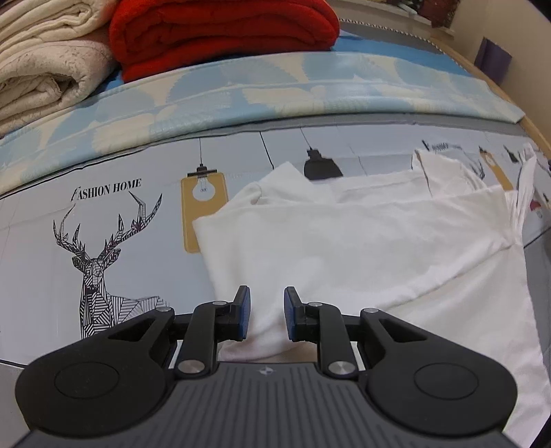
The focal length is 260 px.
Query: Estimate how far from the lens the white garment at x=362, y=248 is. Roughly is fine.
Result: 12 inches.
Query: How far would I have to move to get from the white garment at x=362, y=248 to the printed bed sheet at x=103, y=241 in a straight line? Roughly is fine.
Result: Roughly 13 inches in a straight line.
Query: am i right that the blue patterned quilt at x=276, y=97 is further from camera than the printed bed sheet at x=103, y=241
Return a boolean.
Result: True
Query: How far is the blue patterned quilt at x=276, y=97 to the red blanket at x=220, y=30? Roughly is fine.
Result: I'd say 10 inches.
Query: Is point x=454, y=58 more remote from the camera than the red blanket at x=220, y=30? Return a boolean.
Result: True
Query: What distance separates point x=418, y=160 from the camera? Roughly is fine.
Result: It's 15 inches away.
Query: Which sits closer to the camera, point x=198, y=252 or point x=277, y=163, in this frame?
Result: The nearer one is point x=198, y=252.
